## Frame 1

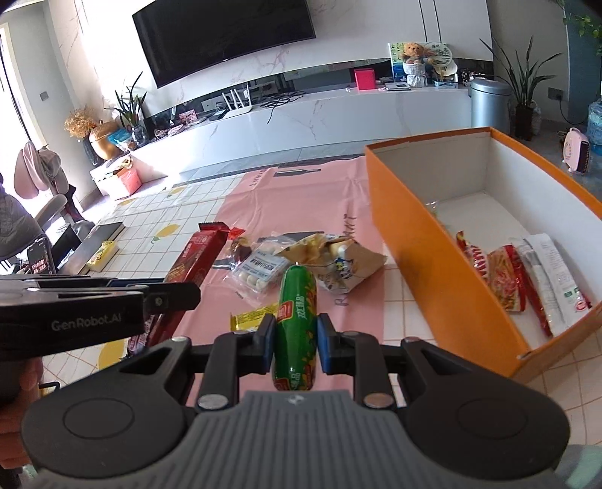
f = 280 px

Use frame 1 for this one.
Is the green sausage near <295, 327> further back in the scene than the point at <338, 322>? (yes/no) No.
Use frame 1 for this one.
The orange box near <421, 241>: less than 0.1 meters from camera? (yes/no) No.
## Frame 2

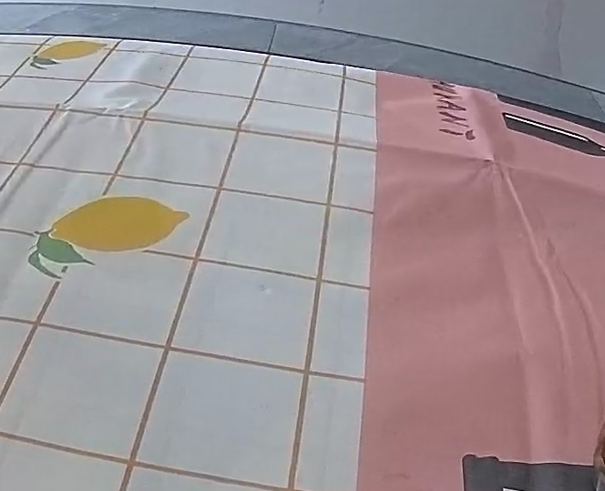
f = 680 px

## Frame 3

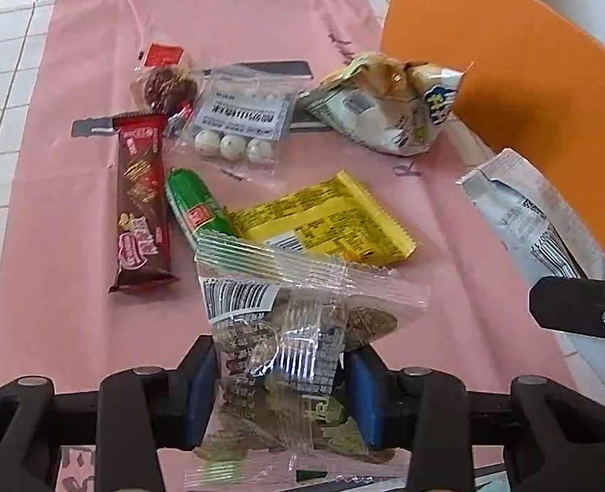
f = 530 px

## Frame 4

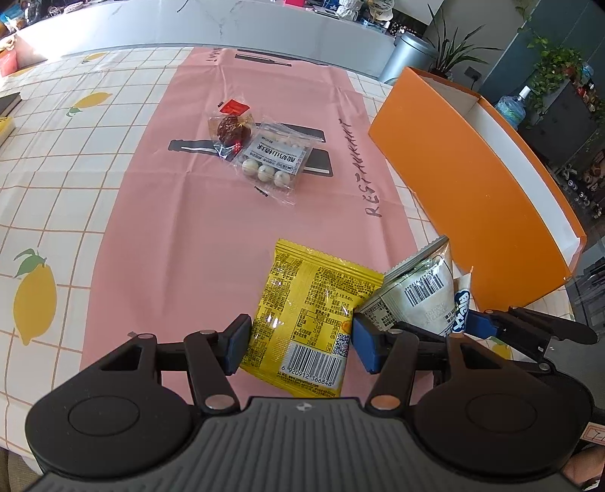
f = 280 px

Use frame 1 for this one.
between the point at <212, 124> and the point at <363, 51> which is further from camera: The point at <212, 124> is more distant.
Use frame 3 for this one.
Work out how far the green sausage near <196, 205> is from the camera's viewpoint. 0.27 meters, roughly.
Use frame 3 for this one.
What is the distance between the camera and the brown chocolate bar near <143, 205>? Looks like 0.27 meters.
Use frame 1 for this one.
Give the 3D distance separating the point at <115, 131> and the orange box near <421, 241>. I'd say 2.54 meters.
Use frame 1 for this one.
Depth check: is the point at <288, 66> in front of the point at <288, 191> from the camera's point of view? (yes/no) No.
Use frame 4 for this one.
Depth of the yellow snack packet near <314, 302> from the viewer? Roughly 0.15 meters.
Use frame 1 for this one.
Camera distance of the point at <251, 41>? The depth is 1.38 meters.
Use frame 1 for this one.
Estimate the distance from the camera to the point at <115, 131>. Around 1.87 meters.
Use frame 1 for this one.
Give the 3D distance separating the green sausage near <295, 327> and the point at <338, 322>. My estimate is 0.17 meters.
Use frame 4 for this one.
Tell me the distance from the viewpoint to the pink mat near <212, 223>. Close to 0.22 meters.
